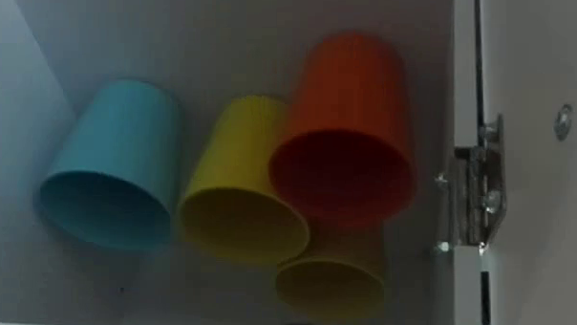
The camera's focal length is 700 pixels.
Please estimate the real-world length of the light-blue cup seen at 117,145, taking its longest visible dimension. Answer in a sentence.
It measures roughly 4.0 inches.

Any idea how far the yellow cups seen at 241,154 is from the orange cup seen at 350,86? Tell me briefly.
Straight line: 3.2 inches.

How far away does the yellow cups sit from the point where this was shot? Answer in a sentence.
I'd say 15.7 inches.

